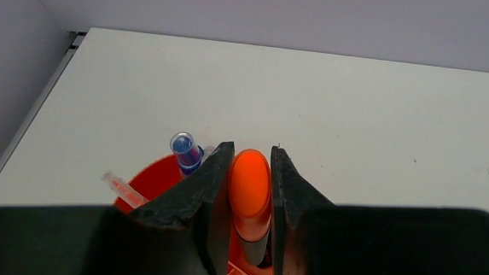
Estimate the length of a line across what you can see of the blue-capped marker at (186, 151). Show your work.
Real size ≈ 1.8 cm
Edges: (176, 157), (198, 146)
Size in the image = √((198 - 176)² + (157 - 146)²) = 25 px
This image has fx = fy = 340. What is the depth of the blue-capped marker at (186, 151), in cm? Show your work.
Depth = focal length · real size / size in the image = 340 · 1.8 / 25 = 24.5 cm
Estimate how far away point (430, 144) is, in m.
0.40
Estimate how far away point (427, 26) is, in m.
0.40
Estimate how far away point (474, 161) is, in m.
0.38
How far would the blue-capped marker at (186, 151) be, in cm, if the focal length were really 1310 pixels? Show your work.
Depth = focal length · real size / size in the image = 1310 · 1.8 / 25 = 94.3 cm
